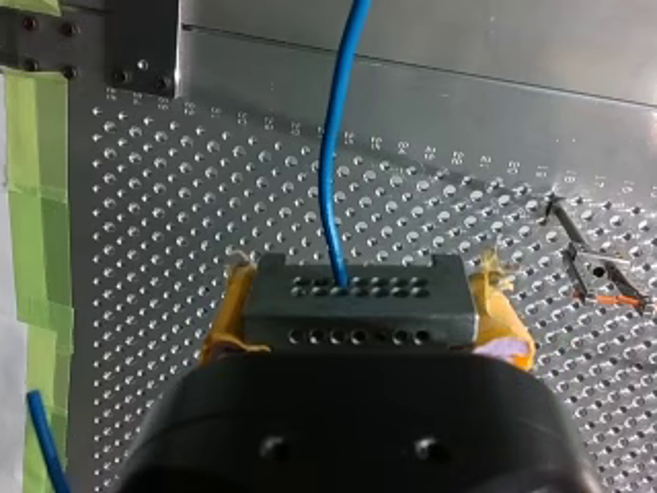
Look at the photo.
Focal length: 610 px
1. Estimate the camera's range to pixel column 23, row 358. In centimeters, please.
That's 56.6 centimeters.
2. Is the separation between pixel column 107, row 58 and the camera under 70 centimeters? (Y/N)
Y
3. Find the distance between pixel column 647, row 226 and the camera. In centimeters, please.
Depth: 43.4 centimeters.
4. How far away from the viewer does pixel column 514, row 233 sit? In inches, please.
About 17.7 inches from the camera.
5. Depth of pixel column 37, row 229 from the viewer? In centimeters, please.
51.7 centimeters, roughly.
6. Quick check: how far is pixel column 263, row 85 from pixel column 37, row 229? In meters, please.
It comes to 0.228 meters.
